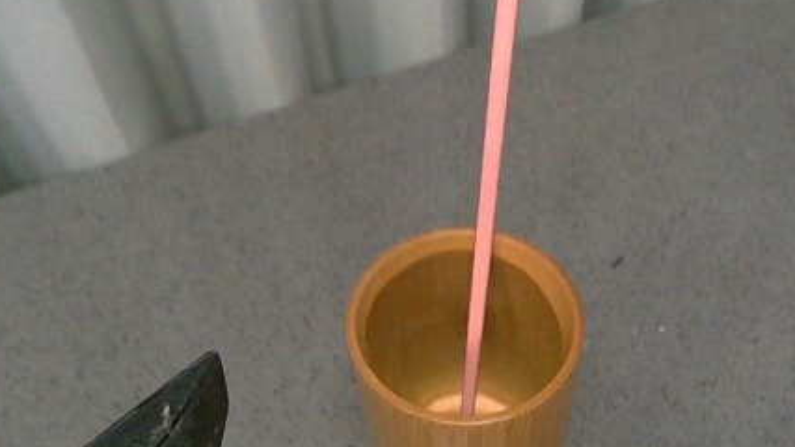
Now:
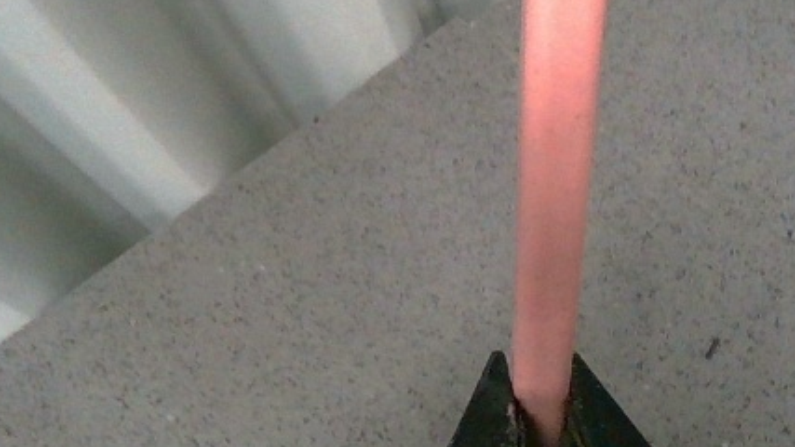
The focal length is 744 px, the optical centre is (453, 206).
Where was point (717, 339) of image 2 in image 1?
[622, 258]
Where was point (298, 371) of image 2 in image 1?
[330, 222]
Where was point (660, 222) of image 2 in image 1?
[600, 187]
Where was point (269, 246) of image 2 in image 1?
[323, 147]
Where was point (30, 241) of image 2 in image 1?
[151, 100]
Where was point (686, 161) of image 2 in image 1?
[626, 158]
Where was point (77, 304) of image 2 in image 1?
[171, 153]
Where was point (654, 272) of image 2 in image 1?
[589, 214]
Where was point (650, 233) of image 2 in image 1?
[592, 192]
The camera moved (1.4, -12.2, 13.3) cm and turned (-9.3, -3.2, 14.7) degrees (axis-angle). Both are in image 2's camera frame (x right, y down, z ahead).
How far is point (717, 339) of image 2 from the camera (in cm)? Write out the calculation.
In image 1: (622, 258)
Lens distortion: small
Corrected for the turn = (622, 258) rotated by (9.3, 3.2, -14.7) degrees = (659, 87)
Disparity in y = 87 - 339 = -252 px
Pixels from centre = 87 - 206 = -119 px
Depth = (focal length · move down - pixels from centre · move ahead) / disparity = (744 · (-12.2) - (-119) · 13.3) / (-252) = (-9076.8 - (-1582.7)) / (-252) = -7494.1 / (-252) = 29.7 cm
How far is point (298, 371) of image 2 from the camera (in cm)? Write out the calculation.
In image 1: (330, 222)
Lens distortion: small
Corrected for the turn = (330, 222) rotated by (9.3, 3.2, -14.7) degrees = (364, 128)
Disparity in y = 128 - 371 = -243 px
Pixels from centre = 128 - 206 = -78 px
Depth = (focal length · move down - pixels from centre · move ahead) / disparity = (744 · (-12.2) - (-78) · 13.3) / (-243) = (-9076.8 - (-1037.4)) / (-243) = -8039.4 / (-243) = 33.1 cm
